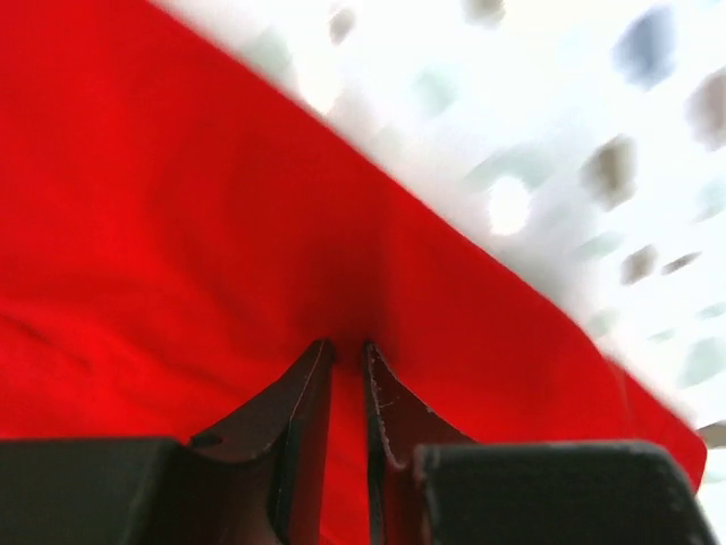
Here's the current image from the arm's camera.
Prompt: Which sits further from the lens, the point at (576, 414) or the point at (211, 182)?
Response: The point at (576, 414) is the more distant one.

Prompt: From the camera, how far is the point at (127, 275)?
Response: The camera is 0.138 m from the point at (127, 275).

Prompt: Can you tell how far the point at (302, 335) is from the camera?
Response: I'd say 0.145 m.

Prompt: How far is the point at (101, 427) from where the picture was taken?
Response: Looks like 0.155 m.

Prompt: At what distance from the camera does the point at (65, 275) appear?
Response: That's 0.138 m.

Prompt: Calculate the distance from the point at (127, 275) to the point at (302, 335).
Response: Looks like 0.058 m.

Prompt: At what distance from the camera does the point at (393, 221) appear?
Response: It's roughly 0.134 m from the lens.

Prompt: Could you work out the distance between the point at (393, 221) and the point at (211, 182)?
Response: It comes to 0.054 m.

